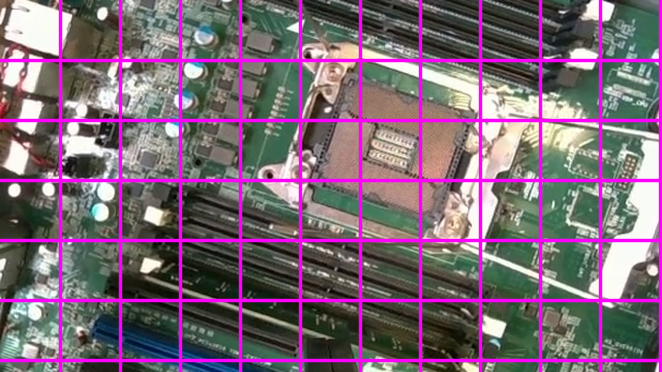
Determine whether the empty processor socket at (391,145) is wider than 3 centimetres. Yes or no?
Yes.
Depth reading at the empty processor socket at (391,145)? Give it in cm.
21.3 centimetres.
